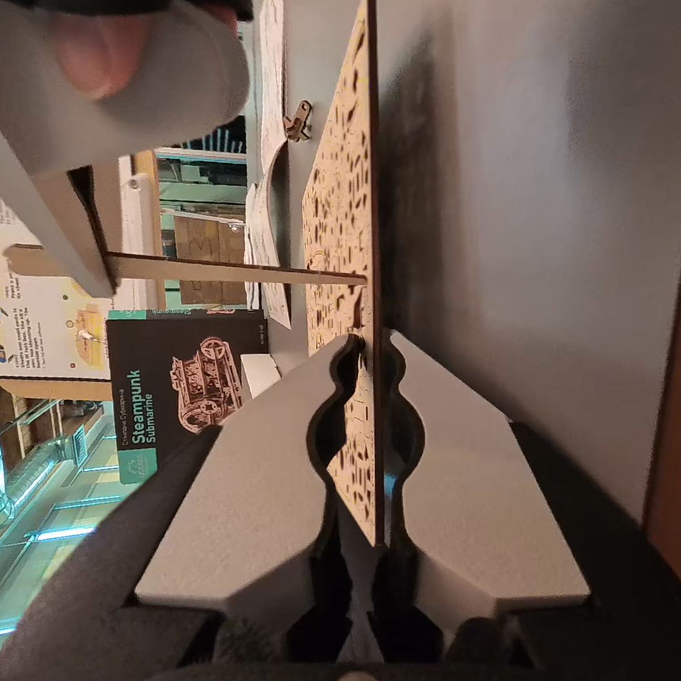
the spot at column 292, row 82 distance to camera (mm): 353
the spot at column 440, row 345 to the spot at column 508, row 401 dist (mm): 36
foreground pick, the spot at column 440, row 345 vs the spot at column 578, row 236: spot at column 578, row 236
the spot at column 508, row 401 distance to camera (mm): 104
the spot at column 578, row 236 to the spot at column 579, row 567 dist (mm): 57
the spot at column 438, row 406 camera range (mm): 98
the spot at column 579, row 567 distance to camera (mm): 63
